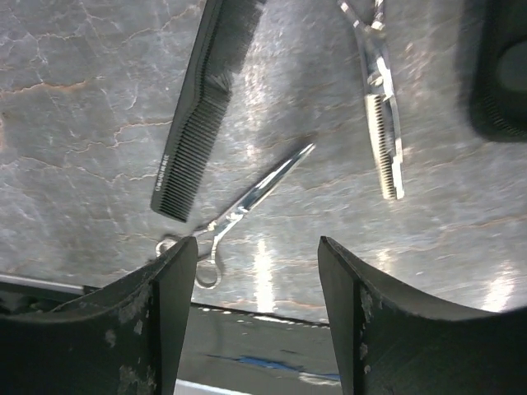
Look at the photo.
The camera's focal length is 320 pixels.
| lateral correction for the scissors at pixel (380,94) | Right: 6.3 centimetres |
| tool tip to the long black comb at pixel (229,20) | 11.2 centimetres |
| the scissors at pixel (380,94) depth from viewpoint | 16.4 centimetres |
